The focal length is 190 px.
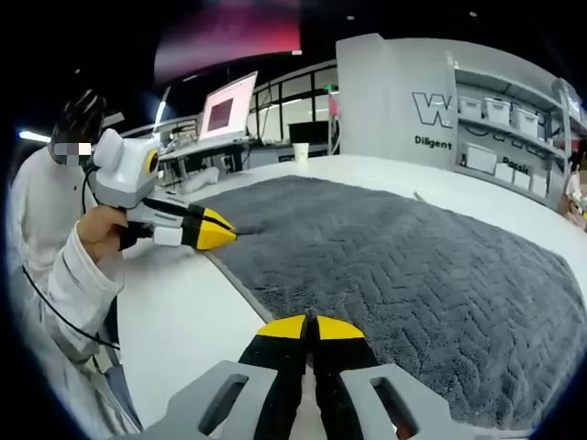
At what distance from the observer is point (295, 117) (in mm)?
3956

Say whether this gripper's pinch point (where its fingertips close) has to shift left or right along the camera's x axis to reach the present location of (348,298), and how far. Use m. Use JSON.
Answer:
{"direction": "right", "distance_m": 0.022}

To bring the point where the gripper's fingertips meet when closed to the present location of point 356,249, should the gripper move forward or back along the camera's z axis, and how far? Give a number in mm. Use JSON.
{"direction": "forward", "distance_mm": 65}

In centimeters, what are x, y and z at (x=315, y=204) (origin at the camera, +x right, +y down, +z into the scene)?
(1.8, -3.9, 31.4)

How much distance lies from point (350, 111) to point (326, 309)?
3.05 m

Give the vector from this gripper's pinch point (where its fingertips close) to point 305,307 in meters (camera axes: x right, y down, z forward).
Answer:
(-0.010, 0.001, 0.003)

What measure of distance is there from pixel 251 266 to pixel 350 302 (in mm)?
96

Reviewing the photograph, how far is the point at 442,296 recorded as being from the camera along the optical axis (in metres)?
0.12

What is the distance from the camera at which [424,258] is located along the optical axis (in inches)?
6.65

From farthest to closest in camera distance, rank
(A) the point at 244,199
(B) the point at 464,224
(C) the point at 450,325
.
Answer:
(A) the point at 244,199 > (B) the point at 464,224 > (C) the point at 450,325

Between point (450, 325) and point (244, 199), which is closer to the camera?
point (450, 325)

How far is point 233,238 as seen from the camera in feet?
0.72

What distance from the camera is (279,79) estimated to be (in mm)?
3573

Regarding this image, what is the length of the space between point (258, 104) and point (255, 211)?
221.96 inches

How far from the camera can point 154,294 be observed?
0.457 ft

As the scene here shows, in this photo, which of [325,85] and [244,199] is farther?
[325,85]

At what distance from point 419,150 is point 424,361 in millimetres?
2795

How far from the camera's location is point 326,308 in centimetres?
12.8

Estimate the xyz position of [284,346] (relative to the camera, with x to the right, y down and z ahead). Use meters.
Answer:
(-0.009, 0.054, 0.076)

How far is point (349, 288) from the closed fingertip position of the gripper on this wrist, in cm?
3.1

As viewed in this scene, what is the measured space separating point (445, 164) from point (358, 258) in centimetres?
266.8

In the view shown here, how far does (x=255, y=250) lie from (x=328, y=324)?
0.12 metres

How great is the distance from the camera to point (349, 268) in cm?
16.7

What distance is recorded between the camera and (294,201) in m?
0.33

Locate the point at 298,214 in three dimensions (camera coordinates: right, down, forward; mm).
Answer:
(-8, -20, 277)

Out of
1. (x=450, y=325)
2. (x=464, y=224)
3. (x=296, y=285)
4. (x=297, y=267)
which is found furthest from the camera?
(x=464, y=224)

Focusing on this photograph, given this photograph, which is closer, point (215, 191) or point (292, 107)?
point (215, 191)
